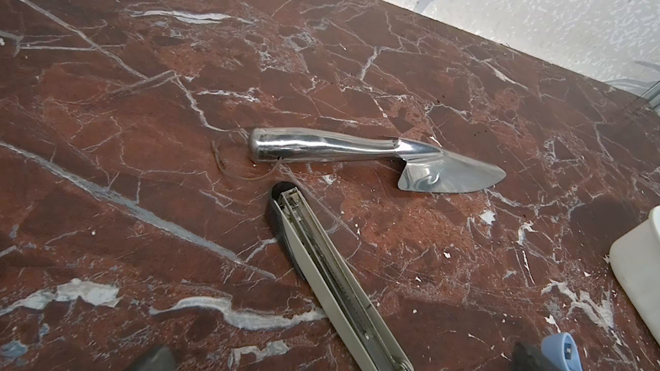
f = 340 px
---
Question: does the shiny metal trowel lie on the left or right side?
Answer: right

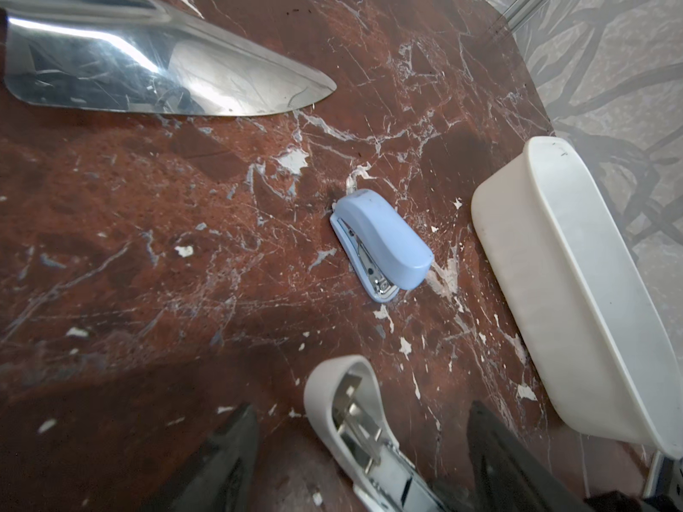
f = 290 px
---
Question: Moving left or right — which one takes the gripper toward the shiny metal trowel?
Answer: left

